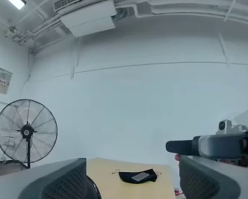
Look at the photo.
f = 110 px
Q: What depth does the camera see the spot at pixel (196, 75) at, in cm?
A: Looks like 144.9 cm.
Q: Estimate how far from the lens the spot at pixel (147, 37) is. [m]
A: Depth: 1.873 m.
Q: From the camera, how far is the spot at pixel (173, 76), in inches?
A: It's roughly 61.0 in from the lens.
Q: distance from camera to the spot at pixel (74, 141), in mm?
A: Approximately 1779 mm.
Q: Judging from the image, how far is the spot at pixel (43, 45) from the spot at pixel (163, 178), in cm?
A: It's about 396.5 cm.
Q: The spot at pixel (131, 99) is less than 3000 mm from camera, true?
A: Yes.
